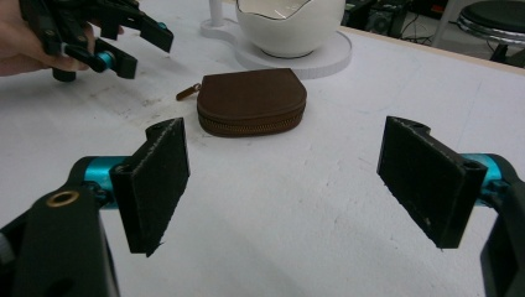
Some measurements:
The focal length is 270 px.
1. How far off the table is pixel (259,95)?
It's 2.8 cm up.
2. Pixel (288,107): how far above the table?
It's 2.7 cm up.
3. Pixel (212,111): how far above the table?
It's 2.7 cm up.
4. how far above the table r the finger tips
I'd estimate 8.6 cm.
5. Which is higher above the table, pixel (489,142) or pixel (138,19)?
It's pixel (138,19).
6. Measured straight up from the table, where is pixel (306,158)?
It's 0.0 cm up.
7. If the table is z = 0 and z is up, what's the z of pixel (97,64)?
It's 6.2 cm up.
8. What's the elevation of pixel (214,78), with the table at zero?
It's 2.8 cm up.
